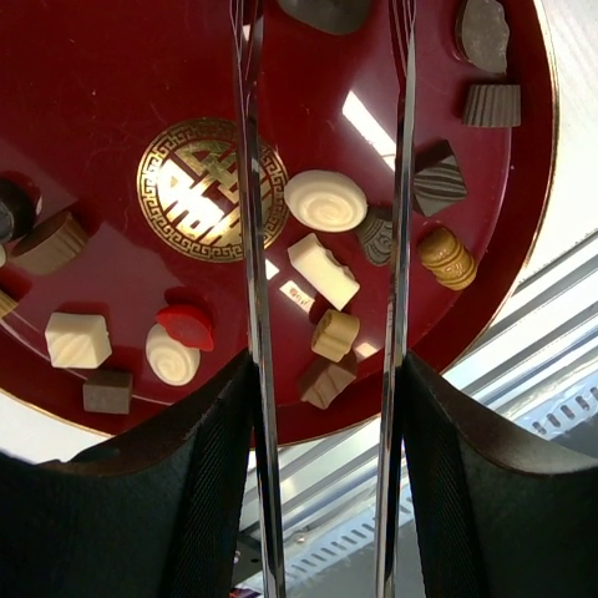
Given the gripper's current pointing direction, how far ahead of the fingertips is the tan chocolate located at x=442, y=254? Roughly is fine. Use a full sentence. In the gripper's forward direction, the gap from the tips to the tan chocolate located at x=442, y=254 measures 0.09 m.
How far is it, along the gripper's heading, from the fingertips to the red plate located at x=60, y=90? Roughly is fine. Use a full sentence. The red plate located at x=60, y=90 lies ahead of the gripper tips, along the gripper axis, by 0.11 m.
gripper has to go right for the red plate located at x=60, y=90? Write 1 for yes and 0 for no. 0
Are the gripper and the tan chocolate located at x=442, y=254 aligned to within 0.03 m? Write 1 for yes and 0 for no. 0
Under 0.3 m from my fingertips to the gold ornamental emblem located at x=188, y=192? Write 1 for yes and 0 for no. 1
